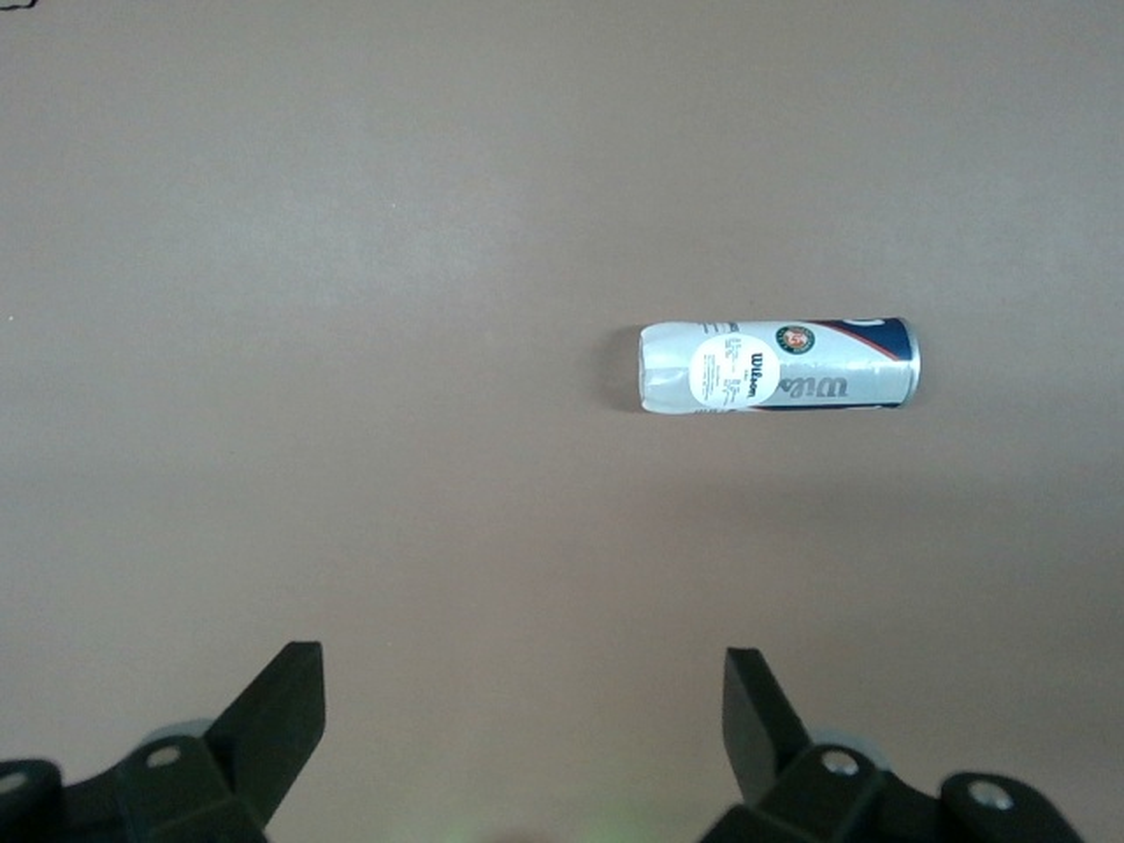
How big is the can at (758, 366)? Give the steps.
True size: about 21.4 cm
Opposite edges: (639, 369), (918, 362)
Size in the image = sqrt((918 - 639)^2 + (369 - 362)^2) = 279 px
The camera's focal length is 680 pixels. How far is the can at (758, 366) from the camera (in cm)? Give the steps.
Distance = focal length * true size / size in the image = 680 * 21.4 / 279 = 52.2 cm
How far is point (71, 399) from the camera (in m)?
0.627
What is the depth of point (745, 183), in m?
0.574
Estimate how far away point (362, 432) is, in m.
0.622
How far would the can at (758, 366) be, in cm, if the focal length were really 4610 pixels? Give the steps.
Distance = focal length * true size / size in the image = 4610 * 21.4 / 279 = 353.6 cm
